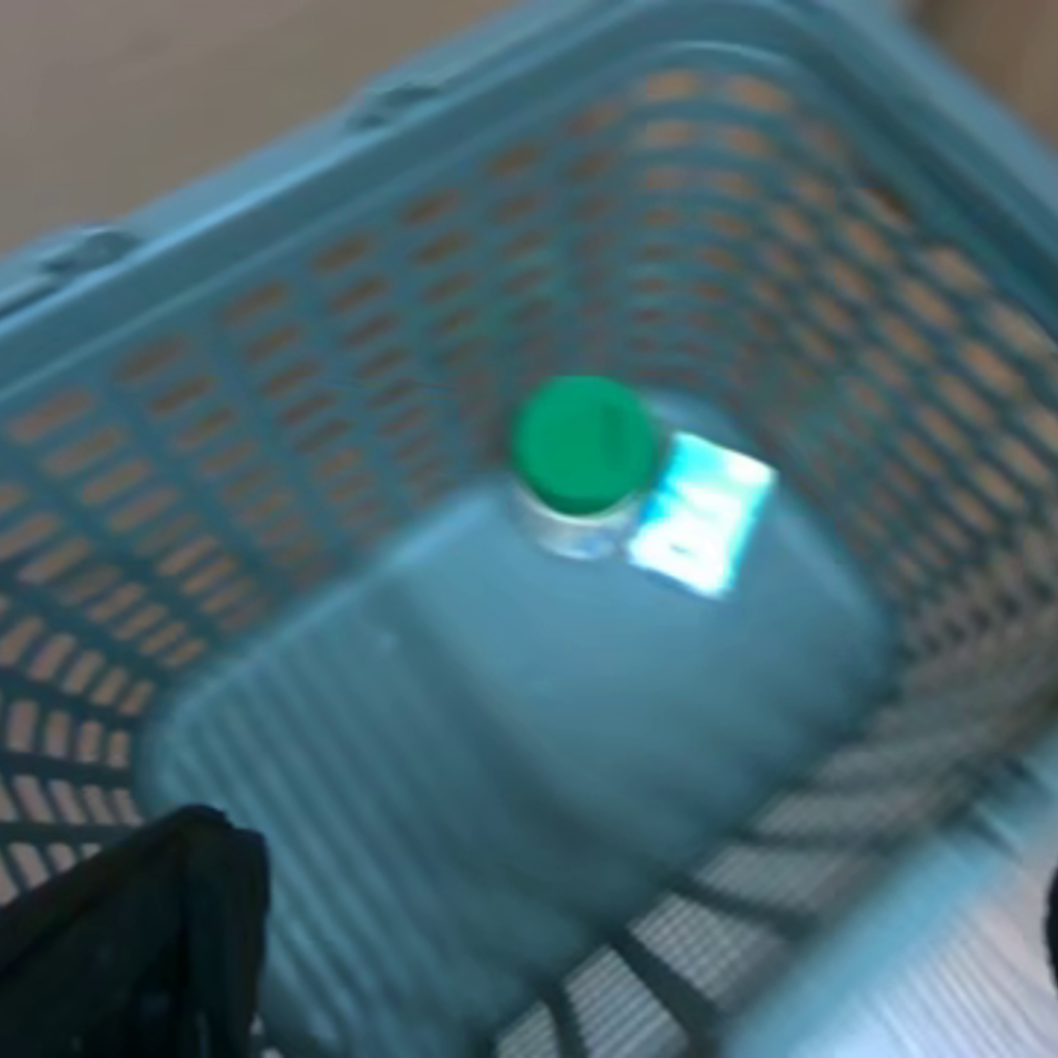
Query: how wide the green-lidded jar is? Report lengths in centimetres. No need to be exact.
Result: 7
